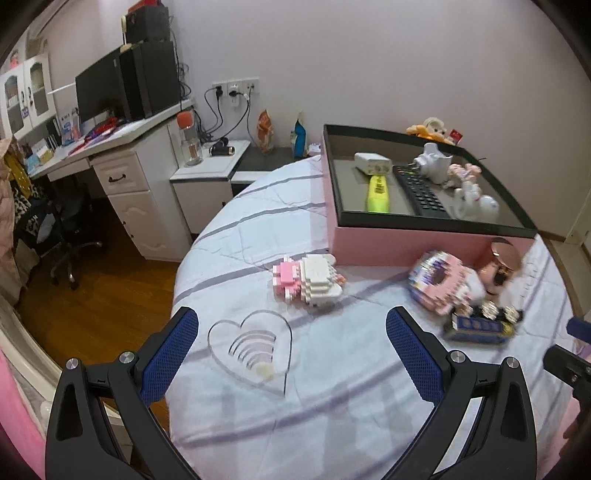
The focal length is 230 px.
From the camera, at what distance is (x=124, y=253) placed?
47.00 inches

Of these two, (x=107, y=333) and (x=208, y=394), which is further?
(x=107, y=333)

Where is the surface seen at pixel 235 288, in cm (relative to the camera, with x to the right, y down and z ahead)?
(-4.7, 3.8, 18.7)

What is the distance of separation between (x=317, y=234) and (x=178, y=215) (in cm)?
99.7

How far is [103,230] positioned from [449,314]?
200.4 centimetres

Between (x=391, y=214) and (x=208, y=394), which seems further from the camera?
(x=391, y=214)

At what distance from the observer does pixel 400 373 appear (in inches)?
5.20

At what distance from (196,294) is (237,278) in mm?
40

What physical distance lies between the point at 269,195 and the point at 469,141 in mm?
1359

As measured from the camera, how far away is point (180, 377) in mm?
134

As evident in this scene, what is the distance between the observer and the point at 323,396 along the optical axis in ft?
0.414

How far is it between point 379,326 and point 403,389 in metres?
0.055

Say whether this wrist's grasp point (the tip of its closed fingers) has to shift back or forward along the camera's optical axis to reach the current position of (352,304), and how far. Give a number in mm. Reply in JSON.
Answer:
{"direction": "forward", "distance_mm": 46}

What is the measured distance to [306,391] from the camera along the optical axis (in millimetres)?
129

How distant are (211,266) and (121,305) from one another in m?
1.149

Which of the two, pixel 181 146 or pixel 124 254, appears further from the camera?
pixel 124 254

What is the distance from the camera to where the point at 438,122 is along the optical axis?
741mm

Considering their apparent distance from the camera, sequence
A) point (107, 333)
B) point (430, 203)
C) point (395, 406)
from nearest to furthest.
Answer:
1. point (395, 406)
2. point (430, 203)
3. point (107, 333)

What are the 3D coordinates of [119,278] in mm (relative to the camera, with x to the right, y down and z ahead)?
(-1005, 208, 1056)

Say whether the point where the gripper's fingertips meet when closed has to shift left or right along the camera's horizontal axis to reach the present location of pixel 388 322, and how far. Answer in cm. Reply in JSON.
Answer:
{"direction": "right", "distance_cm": 5.1}

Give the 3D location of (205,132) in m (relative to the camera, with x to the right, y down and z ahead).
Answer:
(-0.475, -0.621, 1.105)

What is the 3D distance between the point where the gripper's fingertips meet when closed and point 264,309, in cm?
5.1

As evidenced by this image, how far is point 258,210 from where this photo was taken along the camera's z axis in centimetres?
26.1

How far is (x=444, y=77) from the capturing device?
0.717 metres

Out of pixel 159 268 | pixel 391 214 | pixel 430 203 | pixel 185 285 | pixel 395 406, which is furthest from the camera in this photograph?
pixel 159 268

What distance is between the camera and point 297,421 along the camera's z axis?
0.114 meters

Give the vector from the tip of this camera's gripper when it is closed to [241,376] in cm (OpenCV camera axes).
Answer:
(-3.4, 5.8, 0.6)
